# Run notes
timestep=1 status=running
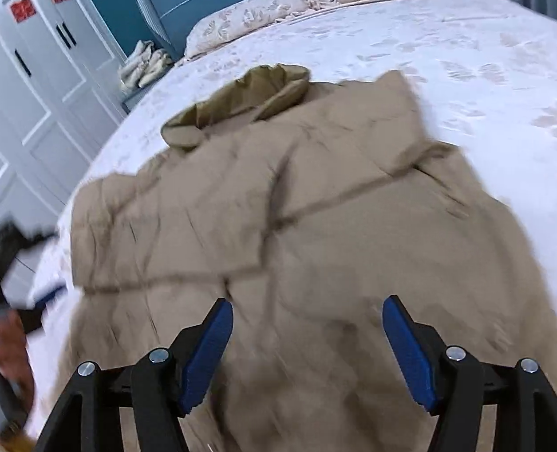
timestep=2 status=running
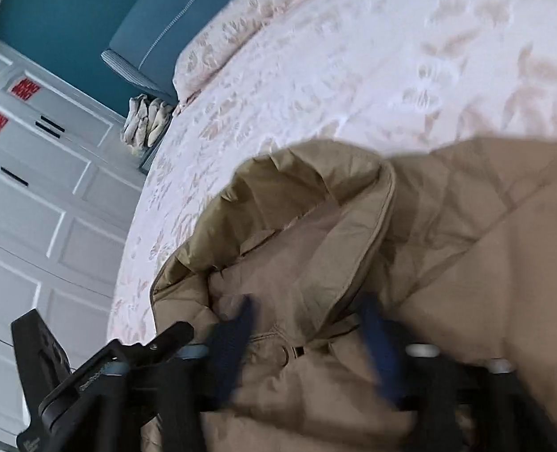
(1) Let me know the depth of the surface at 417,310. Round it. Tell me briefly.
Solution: Depth: 0.11 m.
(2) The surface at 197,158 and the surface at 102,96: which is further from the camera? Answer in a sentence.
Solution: It's the surface at 102,96.
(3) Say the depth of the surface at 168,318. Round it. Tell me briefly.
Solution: Maybe 0.23 m.
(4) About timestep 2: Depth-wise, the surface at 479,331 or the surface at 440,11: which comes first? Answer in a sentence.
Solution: It looks like the surface at 479,331 is nearer.
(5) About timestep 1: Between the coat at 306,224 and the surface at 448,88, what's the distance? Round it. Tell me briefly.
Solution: About 0.30 m, straight-line.
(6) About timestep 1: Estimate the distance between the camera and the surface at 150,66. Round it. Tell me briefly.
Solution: 1.43 m.
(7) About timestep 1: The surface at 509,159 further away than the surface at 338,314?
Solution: yes
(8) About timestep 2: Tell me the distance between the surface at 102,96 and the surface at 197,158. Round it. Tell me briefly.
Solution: Close to 1.64 m.
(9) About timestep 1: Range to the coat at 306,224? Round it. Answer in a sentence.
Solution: That's 0.21 m.
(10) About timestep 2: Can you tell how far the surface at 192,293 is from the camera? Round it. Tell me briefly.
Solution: Estimated at 0.24 m.
